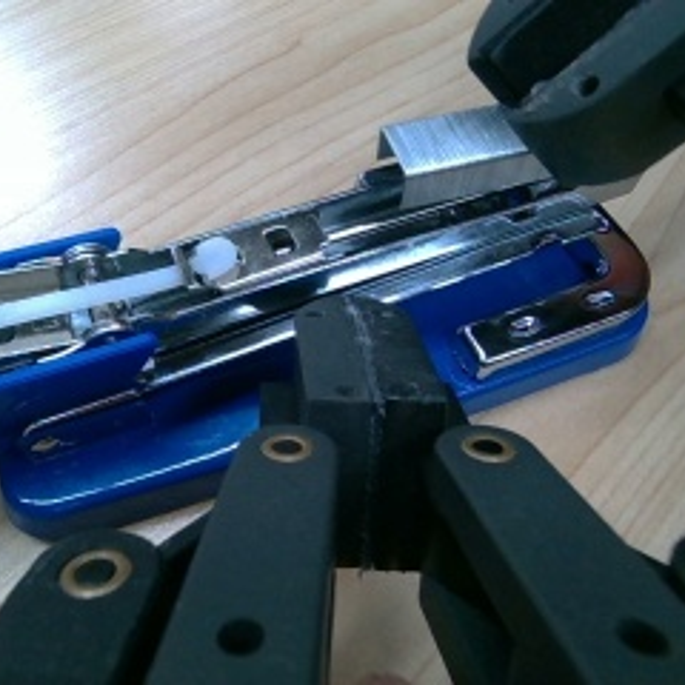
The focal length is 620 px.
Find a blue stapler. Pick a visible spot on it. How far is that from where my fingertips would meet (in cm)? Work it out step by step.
Where the fingertips would meet: at (341, 378), depth ≈ 11.2 cm
Blue stapler: at (87, 349), depth ≈ 9.2 cm
Ahead = object depth − fingertip depth = 9.2 − 11.2 = -2.0 cm
Right of the fingertips ≈ -4.0 cm
Down from the fingertips ≈ -0.5 cm
Total distance = √(ahead² + right² + down²) = √((-2.0)² + (-4.0)² + (-0.5)²) = 4.5 cm
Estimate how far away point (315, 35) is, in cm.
19.9
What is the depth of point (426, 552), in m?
0.069
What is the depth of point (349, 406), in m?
0.064
